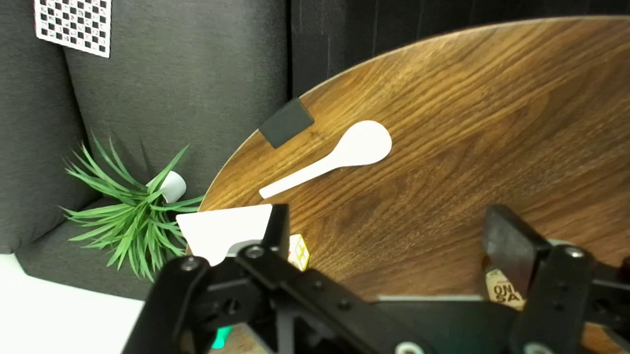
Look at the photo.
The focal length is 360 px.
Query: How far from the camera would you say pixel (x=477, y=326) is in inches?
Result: Maybe 3.4 in.
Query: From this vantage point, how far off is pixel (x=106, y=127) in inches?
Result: Roughly 47.8 in.
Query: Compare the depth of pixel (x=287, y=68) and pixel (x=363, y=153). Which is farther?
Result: I'd go with pixel (x=287, y=68).
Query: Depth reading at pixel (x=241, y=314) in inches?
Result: I'd say 4.6 in.
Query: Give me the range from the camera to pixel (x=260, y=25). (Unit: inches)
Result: Somewhere near 38.3 in.
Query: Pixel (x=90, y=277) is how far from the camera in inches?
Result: Approximately 53.5 in.
